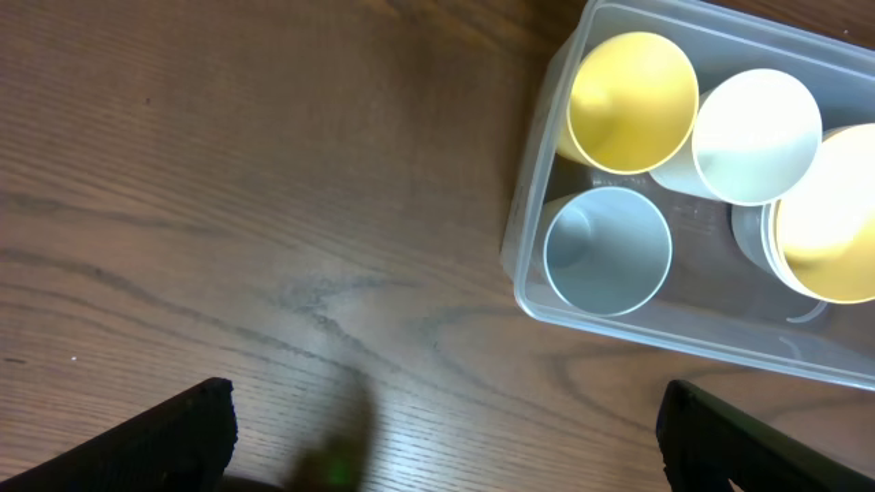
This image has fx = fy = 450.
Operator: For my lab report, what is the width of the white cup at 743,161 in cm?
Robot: 7.1 cm.
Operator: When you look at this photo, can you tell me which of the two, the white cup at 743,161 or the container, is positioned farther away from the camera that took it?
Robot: The container.
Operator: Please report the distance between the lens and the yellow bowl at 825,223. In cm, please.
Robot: 33.3 cm.
